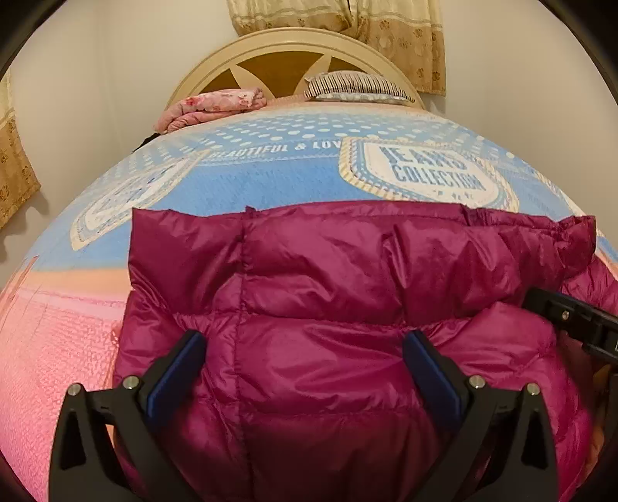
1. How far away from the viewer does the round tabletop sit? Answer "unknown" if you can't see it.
unknown
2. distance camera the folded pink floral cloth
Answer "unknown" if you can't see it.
896 mm
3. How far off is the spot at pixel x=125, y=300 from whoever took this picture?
175 mm
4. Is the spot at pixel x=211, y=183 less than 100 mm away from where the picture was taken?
No
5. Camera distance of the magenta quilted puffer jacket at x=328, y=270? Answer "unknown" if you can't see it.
111 mm
